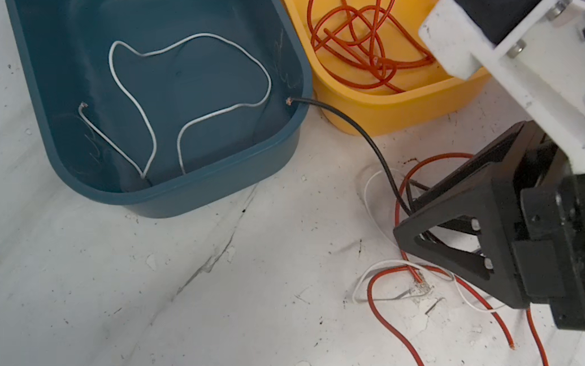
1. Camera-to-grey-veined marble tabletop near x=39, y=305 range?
approximately 27.6 centimeters
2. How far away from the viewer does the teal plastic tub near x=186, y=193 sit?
approximately 24.7 centimeters
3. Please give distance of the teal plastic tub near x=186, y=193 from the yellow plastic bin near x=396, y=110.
approximately 14.6 centimeters
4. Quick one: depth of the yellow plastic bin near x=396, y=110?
approximately 26.0 centimeters
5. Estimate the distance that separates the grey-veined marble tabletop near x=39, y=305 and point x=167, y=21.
approximately 23.1 centimeters
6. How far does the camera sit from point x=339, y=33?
approximately 34.5 centimeters
